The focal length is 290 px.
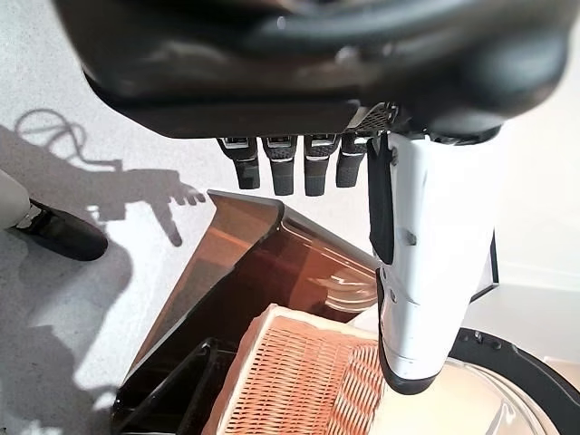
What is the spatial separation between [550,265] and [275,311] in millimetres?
1603

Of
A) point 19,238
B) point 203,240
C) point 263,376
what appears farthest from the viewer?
point 203,240

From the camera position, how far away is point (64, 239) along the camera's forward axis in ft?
1.527

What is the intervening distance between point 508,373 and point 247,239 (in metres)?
0.541

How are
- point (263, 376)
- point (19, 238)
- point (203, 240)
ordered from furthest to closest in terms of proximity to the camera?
point (203, 240)
point (19, 238)
point (263, 376)

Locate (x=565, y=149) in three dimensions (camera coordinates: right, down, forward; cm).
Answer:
(111.6, -27.0, 120.9)

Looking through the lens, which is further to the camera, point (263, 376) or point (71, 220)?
point (71, 220)

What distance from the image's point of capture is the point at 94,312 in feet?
1.720

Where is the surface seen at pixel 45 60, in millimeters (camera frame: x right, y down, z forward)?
(-428, -262, 494)

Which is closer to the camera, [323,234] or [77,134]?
[323,234]

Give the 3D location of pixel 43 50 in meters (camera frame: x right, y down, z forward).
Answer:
(-0.431, -0.278, 0.493)

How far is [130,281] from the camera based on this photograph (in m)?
0.557

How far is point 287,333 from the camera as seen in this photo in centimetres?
35.1

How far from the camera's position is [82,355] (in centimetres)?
51.5

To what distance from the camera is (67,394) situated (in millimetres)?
505

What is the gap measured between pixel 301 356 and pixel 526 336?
1109 millimetres

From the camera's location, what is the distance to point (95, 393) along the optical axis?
528 millimetres

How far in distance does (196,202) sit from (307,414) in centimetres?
45.1

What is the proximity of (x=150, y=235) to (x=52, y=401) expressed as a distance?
31.5 cm

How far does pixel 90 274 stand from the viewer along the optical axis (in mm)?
521

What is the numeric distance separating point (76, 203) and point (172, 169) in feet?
0.581

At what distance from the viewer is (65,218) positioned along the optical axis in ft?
1.546

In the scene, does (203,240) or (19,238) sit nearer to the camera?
(19,238)
